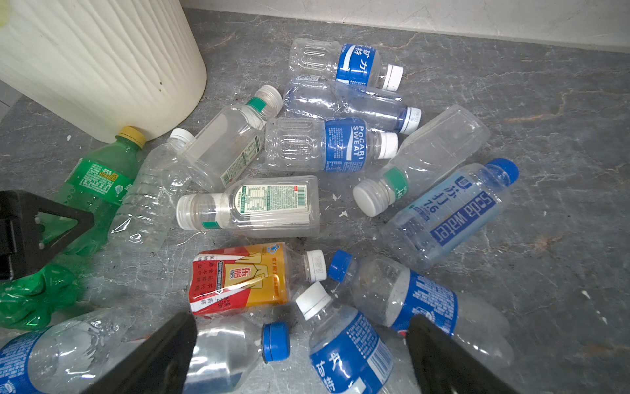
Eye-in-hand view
**How far forward along the tool axis does the bottles @ (272, 204) sit relative to the gripper's fingertips? No need to be exact.**
about 14 centimeters

**To center the gripper on the bottles @ (272, 204), go left or right?**
left

